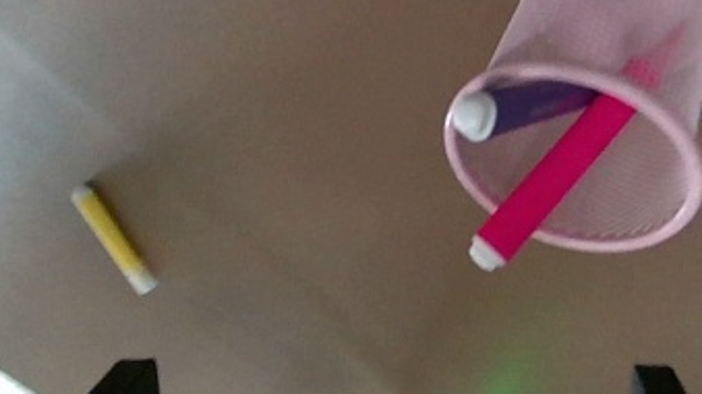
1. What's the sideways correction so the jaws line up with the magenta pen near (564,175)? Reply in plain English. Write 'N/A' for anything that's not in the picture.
Approximately 5 centimetres to the right.
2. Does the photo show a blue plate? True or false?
false
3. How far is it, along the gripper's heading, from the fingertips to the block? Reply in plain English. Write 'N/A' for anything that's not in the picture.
N/A
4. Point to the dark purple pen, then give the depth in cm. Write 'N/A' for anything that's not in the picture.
(520,106), 25 centimetres
